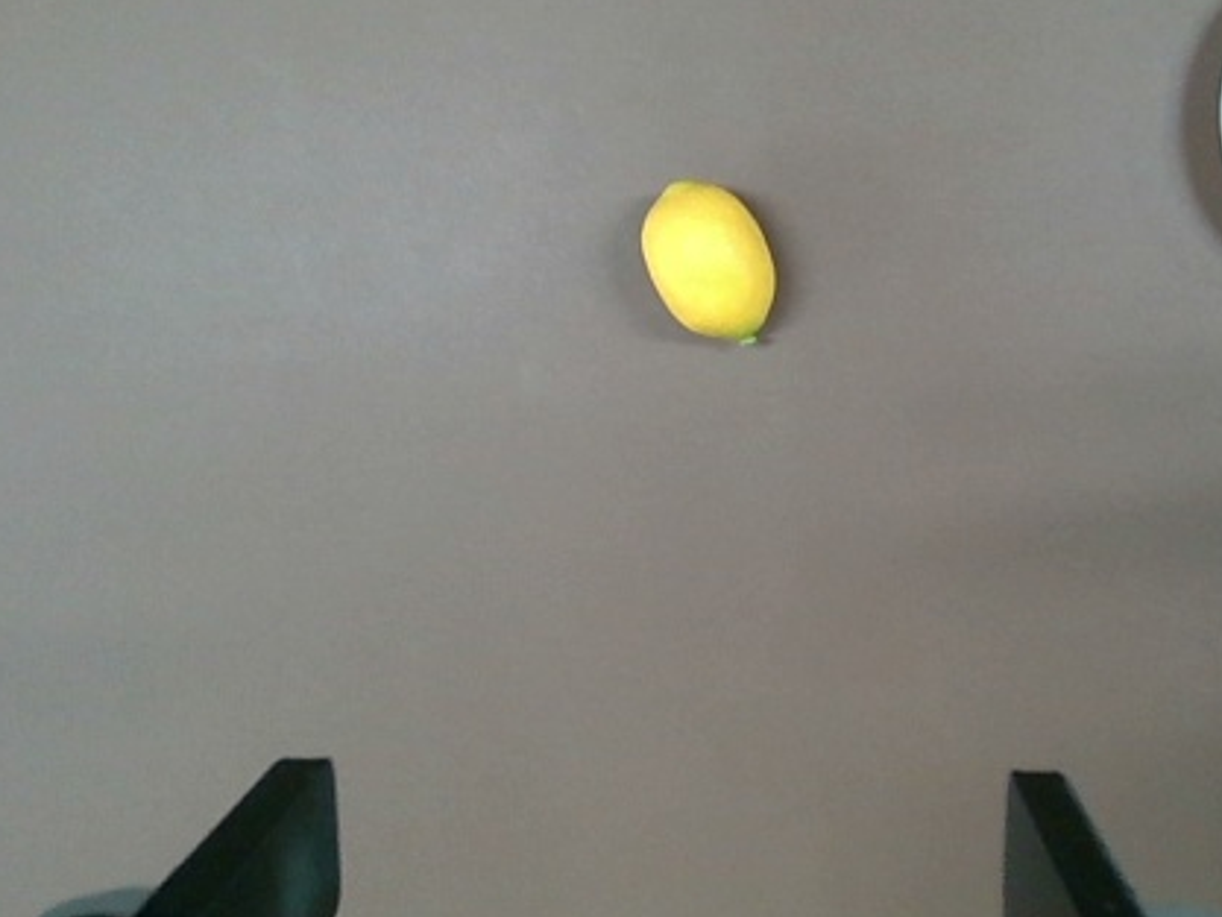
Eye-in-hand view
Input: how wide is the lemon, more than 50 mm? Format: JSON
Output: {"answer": true}
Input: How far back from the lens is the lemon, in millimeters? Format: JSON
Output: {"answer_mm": 576}
